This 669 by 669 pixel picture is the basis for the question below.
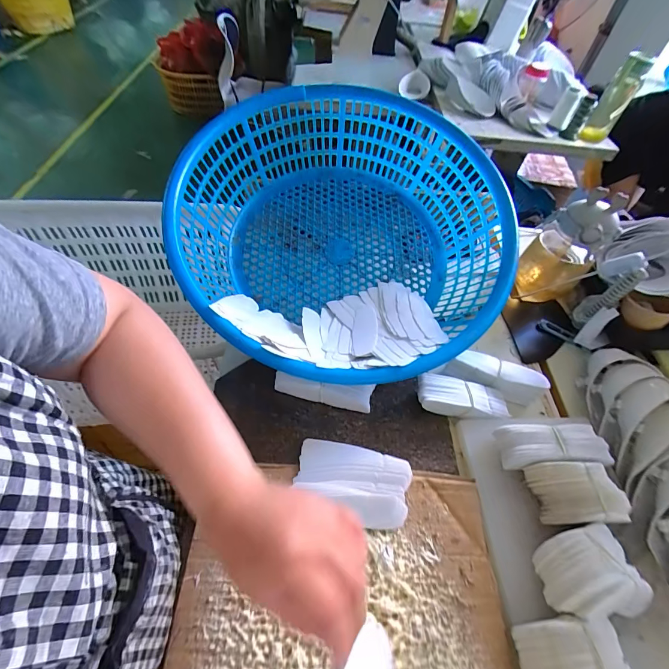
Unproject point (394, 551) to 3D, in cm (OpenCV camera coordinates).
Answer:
(6.8, 24.8, 39.7)

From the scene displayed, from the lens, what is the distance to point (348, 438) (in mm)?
480

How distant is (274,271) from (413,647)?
1.770ft

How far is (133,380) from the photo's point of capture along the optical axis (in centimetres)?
28.9

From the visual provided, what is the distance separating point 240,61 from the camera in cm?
228.4

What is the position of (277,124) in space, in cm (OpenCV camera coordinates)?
(-10.8, -39.9, 66.1)

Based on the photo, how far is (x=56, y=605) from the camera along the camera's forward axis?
188 mm

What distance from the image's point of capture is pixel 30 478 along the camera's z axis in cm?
18.3

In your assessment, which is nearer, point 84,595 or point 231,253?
point 84,595

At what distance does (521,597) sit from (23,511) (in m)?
0.457

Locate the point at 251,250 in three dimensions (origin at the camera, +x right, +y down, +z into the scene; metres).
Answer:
(-0.151, -0.152, 0.633)

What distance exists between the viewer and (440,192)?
0.676 metres

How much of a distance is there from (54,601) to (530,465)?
475 millimetres

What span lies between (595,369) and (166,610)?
0.646 m

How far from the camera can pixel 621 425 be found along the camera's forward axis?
0.487 m

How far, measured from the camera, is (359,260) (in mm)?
645

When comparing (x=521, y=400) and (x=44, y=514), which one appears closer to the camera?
(x=44, y=514)

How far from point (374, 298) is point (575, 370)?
1.197 ft

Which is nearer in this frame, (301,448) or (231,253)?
(301,448)

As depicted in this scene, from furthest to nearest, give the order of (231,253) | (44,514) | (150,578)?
(231,253) → (150,578) → (44,514)

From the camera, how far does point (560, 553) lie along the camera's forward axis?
1.239 feet

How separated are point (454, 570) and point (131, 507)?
34.9cm

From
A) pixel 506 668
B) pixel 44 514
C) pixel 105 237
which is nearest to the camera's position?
pixel 44 514
